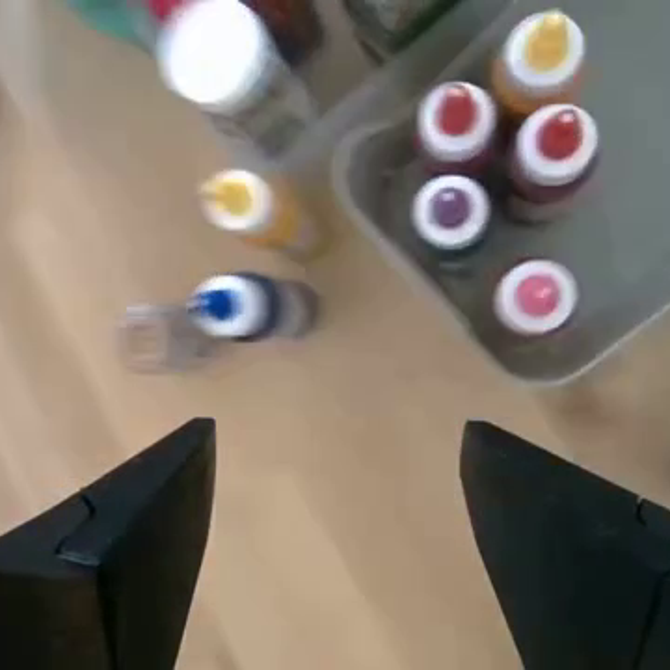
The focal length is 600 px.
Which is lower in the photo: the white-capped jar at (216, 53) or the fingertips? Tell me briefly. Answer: The fingertips are lower in the photo.
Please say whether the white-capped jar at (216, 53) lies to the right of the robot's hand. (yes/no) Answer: no
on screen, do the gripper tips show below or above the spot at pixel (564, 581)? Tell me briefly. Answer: The gripper tips appear above the spot at pixel (564, 581) in the image.
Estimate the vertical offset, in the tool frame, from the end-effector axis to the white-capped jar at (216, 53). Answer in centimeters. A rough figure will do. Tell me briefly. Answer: It's 8 cm up in the gripper's frame.
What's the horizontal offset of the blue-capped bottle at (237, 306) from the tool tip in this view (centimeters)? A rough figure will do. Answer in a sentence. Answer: The left-right offset of the blue-capped bottle at (237, 306) with respect to the end effector is 3 cm to the left.
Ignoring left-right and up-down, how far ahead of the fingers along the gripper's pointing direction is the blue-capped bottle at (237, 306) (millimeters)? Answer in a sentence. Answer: The axial distance from the jaws to the blue-capped bottle at (237, 306) is 155 mm.
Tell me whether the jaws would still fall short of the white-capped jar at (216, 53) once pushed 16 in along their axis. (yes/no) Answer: no
